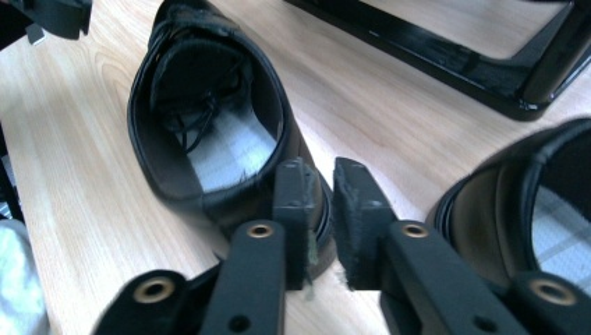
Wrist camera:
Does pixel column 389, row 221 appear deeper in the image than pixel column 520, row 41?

no

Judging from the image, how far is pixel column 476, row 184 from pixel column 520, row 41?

18.2 centimetres

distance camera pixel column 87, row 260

22.6 centimetres

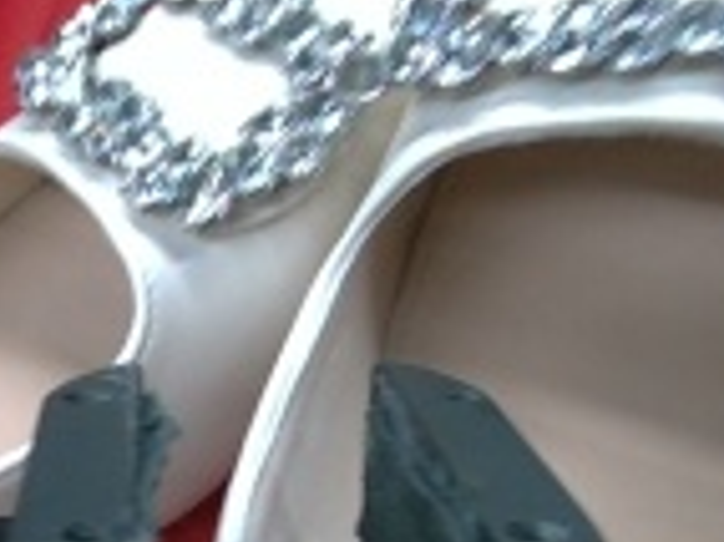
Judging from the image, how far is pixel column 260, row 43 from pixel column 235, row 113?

1.3 centimetres

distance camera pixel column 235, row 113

16.0 centimetres

